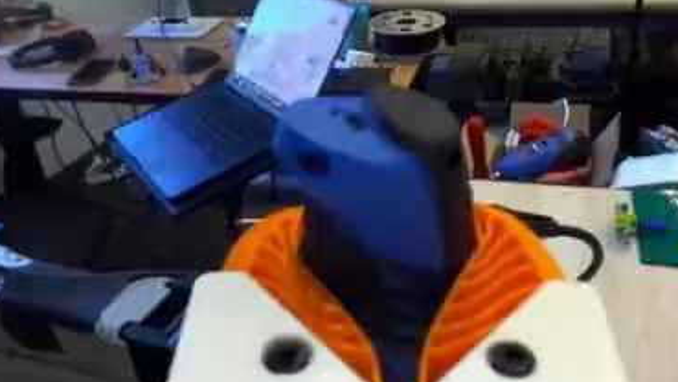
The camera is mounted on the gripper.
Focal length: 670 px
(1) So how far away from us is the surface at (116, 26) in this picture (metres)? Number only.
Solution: 2.10
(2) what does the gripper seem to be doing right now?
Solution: holding a blue and black object
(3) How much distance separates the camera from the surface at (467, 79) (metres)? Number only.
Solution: 2.18
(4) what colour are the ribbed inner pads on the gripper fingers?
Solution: orange
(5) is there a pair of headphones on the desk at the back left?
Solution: Yes, there's a dark pair at the far left of the desk.
